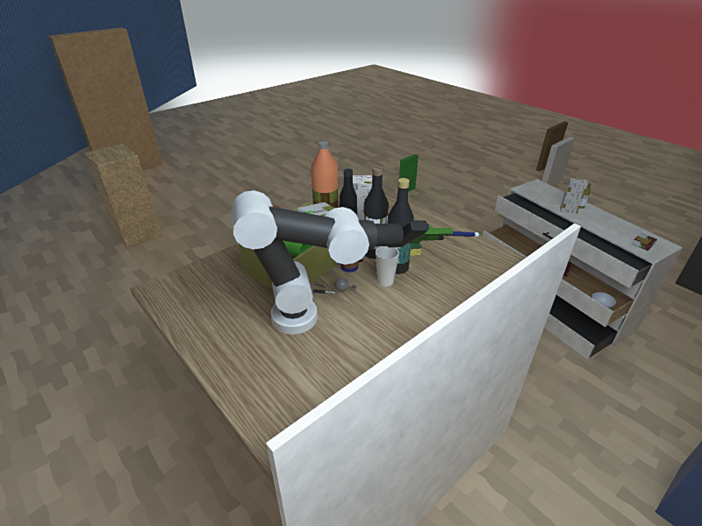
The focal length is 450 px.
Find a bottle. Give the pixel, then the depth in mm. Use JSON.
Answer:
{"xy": [325, 177], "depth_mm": 1454}

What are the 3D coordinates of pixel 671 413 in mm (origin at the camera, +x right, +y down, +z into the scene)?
(1418, 666, 1975)

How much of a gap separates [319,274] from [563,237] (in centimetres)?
70.8

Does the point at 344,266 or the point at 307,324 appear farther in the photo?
the point at 344,266

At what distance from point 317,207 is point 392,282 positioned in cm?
33.0

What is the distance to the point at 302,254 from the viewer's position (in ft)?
4.151

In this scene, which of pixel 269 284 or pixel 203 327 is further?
pixel 269 284

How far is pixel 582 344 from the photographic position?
7.235 feet

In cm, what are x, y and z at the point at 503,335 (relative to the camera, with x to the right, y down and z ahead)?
(43.3, 20.6, 127.0)

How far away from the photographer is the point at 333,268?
141.0cm

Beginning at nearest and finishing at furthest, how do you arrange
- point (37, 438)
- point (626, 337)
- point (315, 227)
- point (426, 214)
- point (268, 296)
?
point (315, 227) → point (268, 296) → point (426, 214) → point (37, 438) → point (626, 337)

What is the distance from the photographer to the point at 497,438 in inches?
73.52

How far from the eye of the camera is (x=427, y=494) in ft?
4.991

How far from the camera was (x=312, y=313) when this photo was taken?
1.195 metres

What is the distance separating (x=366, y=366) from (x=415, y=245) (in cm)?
51.1

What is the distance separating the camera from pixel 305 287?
3.624 feet

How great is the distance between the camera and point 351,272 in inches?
54.93

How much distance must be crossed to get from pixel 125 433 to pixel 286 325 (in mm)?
1209

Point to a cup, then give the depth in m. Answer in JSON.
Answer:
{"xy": [386, 265], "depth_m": 1.283}
